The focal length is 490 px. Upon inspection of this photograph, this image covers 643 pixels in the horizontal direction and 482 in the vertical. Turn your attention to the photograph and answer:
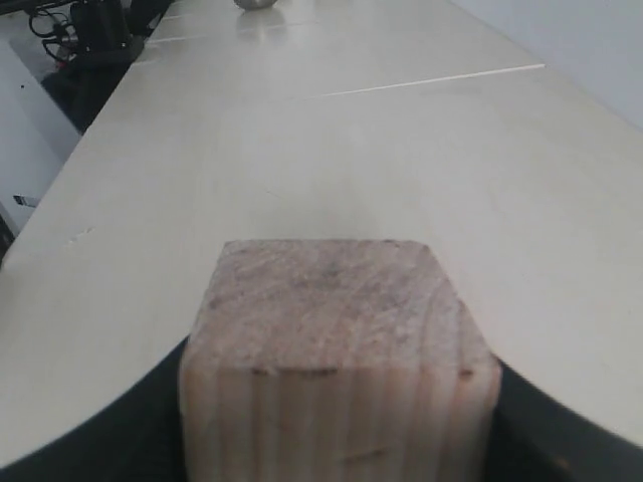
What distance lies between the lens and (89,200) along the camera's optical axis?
572 millimetres

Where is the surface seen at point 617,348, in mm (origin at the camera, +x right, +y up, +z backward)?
(205, -88, -345)

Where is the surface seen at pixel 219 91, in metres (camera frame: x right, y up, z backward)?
(-0.166, 0.214, -0.817)

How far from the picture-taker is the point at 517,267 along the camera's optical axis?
420 millimetres

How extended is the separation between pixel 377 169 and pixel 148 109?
411 millimetres

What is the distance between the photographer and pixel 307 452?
69mm

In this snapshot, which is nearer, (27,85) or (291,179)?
(291,179)

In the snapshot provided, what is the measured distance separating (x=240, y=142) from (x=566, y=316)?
17.61 inches

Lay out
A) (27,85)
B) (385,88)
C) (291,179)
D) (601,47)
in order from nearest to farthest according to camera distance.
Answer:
(291,179) → (601,47) → (385,88) → (27,85)

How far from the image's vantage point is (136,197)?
569 mm

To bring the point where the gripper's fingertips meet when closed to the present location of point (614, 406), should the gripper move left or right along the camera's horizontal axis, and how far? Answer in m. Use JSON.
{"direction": "right", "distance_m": 0.181}

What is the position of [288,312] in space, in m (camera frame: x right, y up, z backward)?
(-0.005, -0.015, -0.084)

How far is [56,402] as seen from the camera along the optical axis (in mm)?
351

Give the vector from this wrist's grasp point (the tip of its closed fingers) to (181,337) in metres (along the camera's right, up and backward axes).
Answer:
(-0.110, -0.057, -0.268)

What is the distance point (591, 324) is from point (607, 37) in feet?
1.462

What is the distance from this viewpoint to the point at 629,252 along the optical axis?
0.423m

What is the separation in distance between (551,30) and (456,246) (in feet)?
1.665

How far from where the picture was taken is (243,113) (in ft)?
2.416

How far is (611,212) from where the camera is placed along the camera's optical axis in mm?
470

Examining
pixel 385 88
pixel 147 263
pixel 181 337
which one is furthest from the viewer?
pixel 385 88

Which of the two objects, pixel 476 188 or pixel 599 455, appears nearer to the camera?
pixel 599 455

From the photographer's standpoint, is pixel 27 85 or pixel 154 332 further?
pixel 27 85

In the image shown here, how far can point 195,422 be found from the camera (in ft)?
0.244

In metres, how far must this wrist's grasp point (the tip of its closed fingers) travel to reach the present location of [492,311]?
0.294

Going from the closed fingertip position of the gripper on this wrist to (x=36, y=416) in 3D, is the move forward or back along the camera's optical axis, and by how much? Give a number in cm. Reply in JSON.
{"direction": "forward", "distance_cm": 22.2}

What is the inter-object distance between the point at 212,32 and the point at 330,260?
3.740 ft

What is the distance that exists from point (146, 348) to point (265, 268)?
322 millimetres
